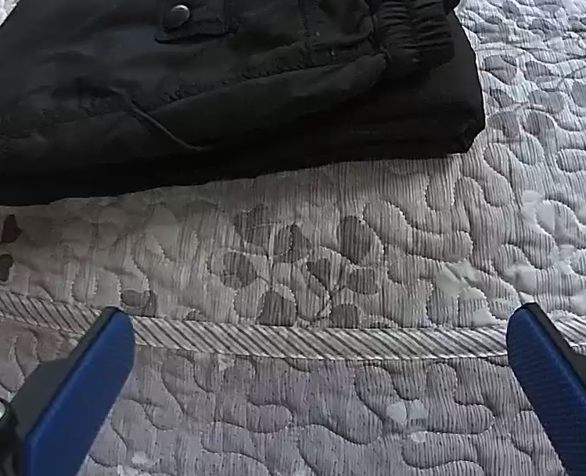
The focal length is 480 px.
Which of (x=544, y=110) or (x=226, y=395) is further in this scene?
(x=544, y=110)

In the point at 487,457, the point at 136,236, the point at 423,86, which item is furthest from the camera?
the point at 136,236

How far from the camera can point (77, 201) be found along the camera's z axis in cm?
28.7

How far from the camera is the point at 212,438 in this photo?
0.734 ft

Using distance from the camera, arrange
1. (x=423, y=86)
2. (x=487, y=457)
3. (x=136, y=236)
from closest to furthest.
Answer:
1. (x=487, y=457)
2. (x=423, y=86)
3. (x=136, y=236)

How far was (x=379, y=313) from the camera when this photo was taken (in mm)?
239

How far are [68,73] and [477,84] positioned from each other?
0.803 feet

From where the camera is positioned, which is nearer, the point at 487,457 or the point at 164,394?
the point at 487,457

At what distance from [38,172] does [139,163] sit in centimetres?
6.3

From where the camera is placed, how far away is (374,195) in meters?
0.263

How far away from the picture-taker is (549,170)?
0.838 feet

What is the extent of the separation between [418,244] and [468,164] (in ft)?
0.194

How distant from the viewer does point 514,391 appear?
21.2cm

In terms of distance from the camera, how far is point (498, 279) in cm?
23.8

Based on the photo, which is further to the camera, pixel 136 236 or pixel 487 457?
pixel 136 236

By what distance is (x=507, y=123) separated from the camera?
27.2 cm

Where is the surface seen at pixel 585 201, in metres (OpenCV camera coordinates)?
(0.171, -0.017, 0.244)

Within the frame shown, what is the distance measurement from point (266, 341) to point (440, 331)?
0.088m

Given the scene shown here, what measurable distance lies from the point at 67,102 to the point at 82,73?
0.024 m

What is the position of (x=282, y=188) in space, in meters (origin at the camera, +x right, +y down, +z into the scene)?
(-0.006, -0.028, 0.270)

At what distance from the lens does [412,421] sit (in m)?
0.215

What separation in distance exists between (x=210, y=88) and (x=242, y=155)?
0.042 meters

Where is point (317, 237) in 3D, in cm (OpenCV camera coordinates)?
(1.3, 0.0, 25.8)
